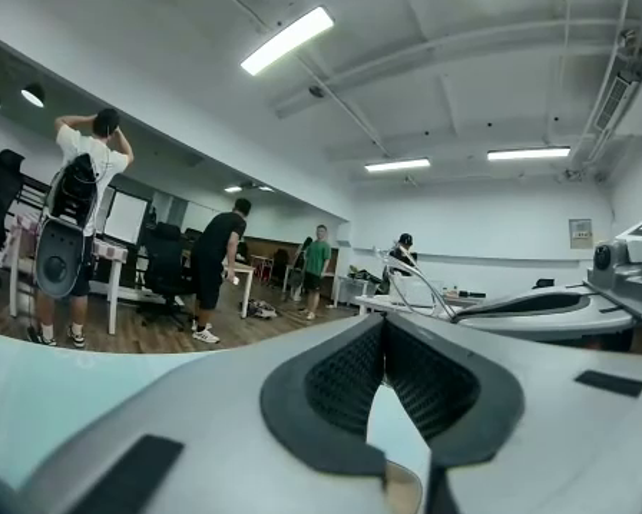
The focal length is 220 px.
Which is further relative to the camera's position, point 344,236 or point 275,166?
point 344,236

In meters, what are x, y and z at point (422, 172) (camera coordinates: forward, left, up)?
(3.871, -2.047, 1.720)

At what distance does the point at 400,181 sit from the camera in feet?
14.63

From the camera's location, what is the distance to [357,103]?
9.257 ft

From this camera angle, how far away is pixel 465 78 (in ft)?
5.52

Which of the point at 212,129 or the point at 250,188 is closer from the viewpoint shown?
the point at 212,129

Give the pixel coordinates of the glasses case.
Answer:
[404,496]

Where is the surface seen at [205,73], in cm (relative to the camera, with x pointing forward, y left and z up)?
(244.3, 189.1, 252.3)

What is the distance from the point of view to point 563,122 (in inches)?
56.47

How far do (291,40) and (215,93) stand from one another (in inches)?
76.66

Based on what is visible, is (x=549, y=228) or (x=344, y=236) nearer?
(x=549, y=228)

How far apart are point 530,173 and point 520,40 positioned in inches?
103.74

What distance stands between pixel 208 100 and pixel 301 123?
1.73 meters

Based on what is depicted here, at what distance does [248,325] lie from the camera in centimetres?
298.1

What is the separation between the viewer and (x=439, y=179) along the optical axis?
12.460 ft

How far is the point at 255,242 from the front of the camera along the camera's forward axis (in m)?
7.01

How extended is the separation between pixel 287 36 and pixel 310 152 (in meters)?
2.91

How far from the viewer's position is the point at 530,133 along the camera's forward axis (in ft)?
6.20
